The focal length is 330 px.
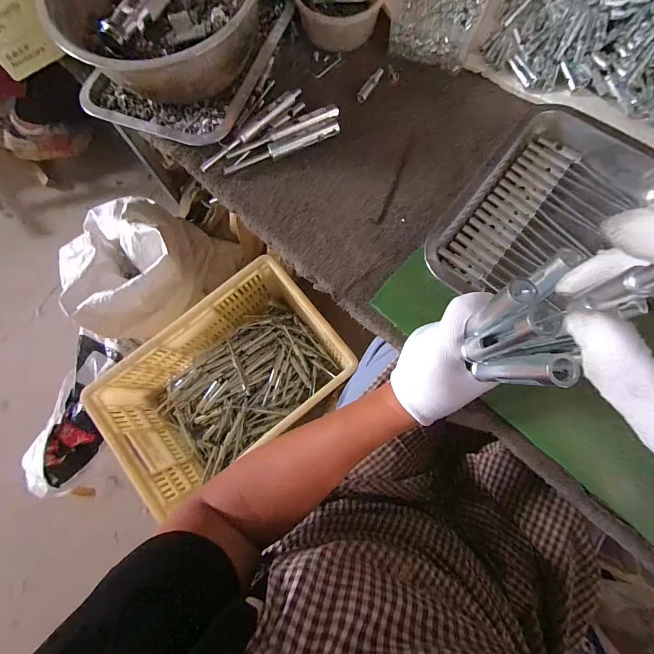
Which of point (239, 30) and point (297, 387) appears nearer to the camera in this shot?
point (239, 30)

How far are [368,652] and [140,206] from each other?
2.761 ft

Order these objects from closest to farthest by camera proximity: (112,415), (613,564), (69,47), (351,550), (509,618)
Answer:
(351,550) < (69,47) < (509,618) < (613,564) < (112,415)

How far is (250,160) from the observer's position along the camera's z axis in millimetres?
395

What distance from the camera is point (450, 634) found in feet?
0.764

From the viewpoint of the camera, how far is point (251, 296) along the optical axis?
800 millimetres

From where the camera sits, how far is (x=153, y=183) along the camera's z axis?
1.051 meters

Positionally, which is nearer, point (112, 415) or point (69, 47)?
point (69, 47)

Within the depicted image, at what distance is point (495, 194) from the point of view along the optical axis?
1.215ft

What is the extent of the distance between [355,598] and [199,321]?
1.956 ft

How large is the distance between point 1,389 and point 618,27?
1462mm

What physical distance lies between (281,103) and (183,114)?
0.376 feet

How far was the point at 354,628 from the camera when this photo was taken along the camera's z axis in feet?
0.687

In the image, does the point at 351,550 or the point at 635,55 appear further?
the point at 635,55

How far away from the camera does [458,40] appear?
40.7 centimetres

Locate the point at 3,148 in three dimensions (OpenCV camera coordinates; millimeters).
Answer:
(-890, -492, 934)

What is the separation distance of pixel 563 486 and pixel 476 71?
492 mm

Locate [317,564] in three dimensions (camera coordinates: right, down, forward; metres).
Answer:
(-0.006, 0.176, 0.244)

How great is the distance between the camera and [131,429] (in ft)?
2.301

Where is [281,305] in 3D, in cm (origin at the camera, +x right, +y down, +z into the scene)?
(-11.8, -5.6, 86.5)

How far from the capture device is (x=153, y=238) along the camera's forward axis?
712 millimetres

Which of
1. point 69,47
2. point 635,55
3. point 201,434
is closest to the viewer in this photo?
point 69,47

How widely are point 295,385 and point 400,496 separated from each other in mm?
477
